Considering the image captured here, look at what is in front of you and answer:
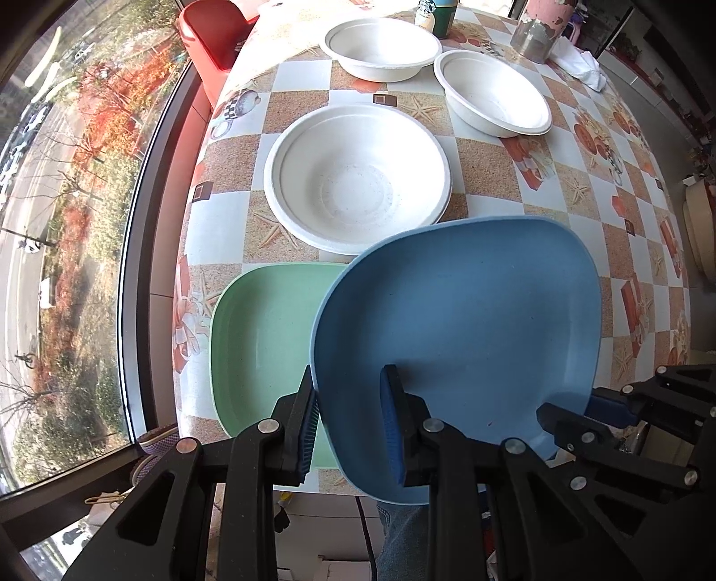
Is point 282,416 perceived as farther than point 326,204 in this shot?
No

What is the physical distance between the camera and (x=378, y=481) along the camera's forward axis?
0.416 ft

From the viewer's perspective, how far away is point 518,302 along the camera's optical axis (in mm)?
135

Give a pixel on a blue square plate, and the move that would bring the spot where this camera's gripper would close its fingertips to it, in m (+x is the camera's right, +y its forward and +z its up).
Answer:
(461, 322), offset (0.058, 0.007, 0.025)

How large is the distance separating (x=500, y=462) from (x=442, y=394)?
0.08 metres

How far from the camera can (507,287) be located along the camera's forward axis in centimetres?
13.2

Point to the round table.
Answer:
[635, 250]

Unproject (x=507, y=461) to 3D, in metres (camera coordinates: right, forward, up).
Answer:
(0.043, 0.059, -0.044)

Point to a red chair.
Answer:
(215, 31)

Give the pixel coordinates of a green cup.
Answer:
[436,17]

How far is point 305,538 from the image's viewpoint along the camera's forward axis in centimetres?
66.3

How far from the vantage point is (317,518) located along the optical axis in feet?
2.20

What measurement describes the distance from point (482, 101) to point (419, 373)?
11.75 inches

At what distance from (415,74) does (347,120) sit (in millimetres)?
130

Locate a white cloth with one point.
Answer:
[581, 67]

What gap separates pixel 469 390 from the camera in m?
0.14

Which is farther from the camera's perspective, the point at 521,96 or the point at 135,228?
the point at 135,228

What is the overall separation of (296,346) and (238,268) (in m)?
0.08

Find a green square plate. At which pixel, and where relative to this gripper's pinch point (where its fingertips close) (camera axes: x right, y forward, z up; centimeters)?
[264,330], offset (-6.3, 6.2, 1.5)

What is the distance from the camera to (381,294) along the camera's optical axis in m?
0.13

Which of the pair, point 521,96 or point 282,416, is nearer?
point 282,416

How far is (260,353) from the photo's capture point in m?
0.19

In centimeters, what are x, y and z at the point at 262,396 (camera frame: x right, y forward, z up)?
(-6.6, 18.9, -6.9)
